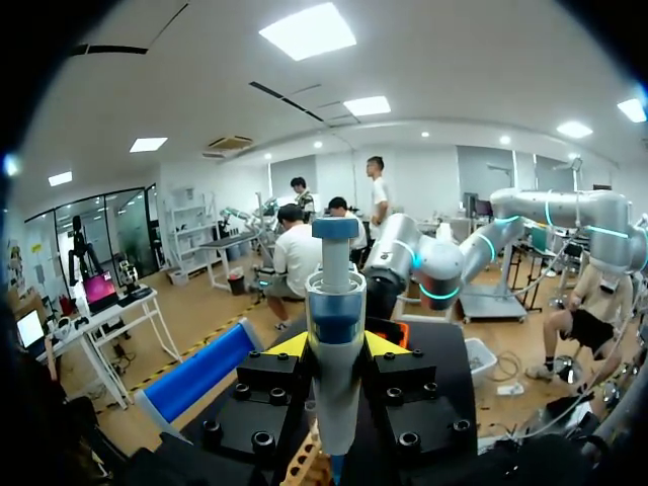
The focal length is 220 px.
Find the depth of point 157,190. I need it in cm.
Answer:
Around 341.9 centimeters.
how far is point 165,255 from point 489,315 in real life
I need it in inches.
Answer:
Around 230.1 inches.
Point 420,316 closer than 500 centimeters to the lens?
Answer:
Yes.
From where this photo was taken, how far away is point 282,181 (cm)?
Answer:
Around 616.1 centimeters.
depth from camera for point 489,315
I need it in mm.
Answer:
Around 1711 millimeters.
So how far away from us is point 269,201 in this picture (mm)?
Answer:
Around 3698 millimeters.
